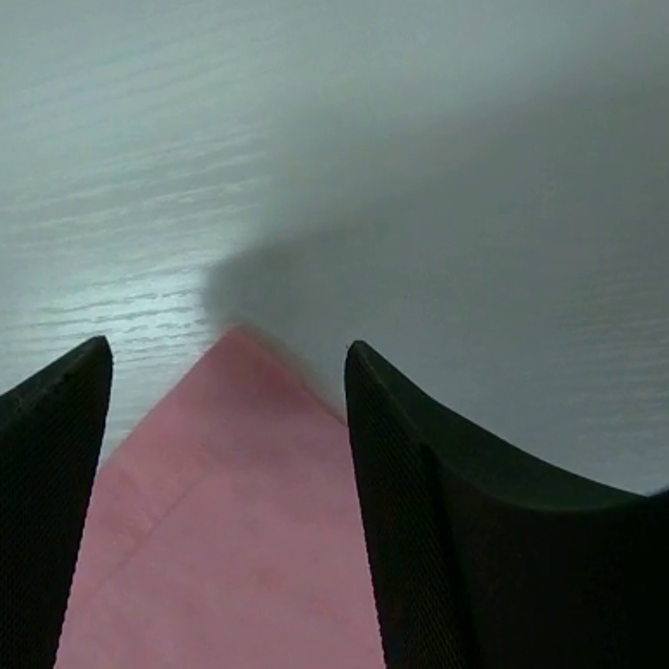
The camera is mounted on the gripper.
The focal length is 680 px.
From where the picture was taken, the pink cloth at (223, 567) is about 7.5 in away.
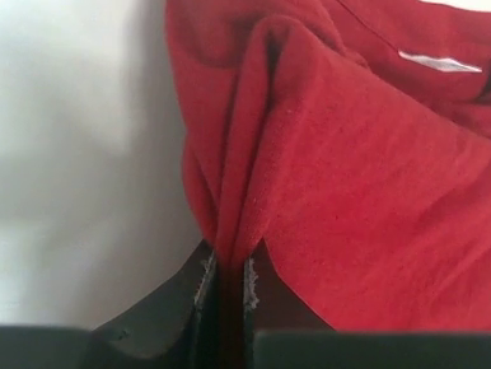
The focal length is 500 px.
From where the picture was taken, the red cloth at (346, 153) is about 7.7 in away.
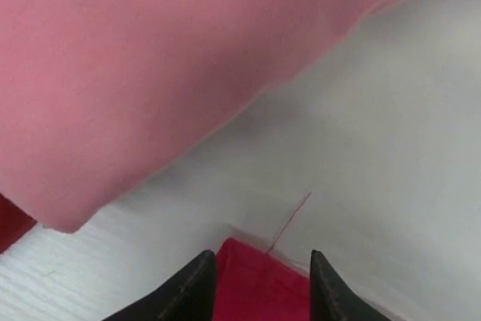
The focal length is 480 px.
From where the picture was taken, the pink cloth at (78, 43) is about 4.0 in away.
